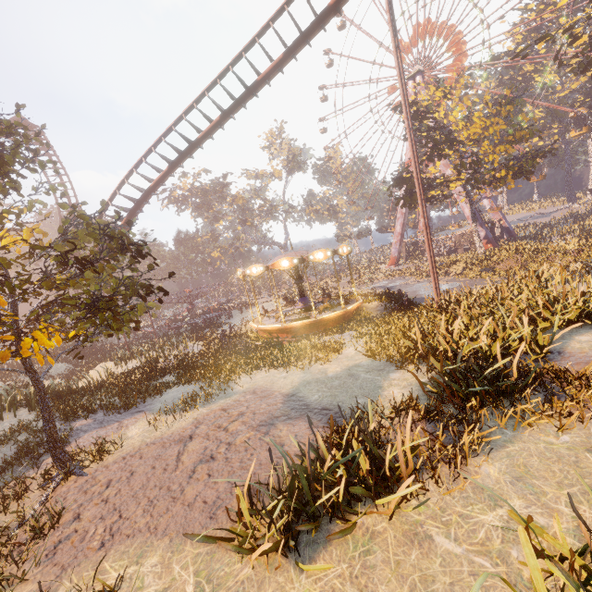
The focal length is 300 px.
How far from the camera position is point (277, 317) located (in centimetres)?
1873

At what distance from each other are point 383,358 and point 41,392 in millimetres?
8687

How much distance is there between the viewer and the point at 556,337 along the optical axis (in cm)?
775

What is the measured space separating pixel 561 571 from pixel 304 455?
290 cm

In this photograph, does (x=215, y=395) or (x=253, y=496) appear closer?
(x=253, y=496)

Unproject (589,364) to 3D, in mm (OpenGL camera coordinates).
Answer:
(5914, -1388, -5961)

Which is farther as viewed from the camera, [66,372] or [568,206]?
[568,206]

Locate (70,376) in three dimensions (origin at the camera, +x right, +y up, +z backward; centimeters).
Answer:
(-1827, -649, -2402)

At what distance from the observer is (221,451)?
640cm

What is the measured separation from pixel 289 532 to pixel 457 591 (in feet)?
6.73

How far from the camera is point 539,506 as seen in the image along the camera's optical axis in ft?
12.2

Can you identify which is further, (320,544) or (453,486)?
(453,486)

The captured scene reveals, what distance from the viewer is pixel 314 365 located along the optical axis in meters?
10.1

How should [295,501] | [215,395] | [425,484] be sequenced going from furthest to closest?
[215,395]
[425,484]
[295,501]

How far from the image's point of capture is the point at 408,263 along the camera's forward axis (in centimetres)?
4644

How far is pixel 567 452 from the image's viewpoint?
174 inches

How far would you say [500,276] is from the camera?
83.1 ft

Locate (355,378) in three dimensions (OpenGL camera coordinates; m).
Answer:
(1.70, -2.36, -8.45)

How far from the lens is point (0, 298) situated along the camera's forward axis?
15.2 ft

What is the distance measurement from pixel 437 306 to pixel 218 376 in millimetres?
9663

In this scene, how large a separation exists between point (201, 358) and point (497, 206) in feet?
141

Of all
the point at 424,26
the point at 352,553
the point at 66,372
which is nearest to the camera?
the point at 352,553

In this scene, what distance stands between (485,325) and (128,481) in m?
9.24
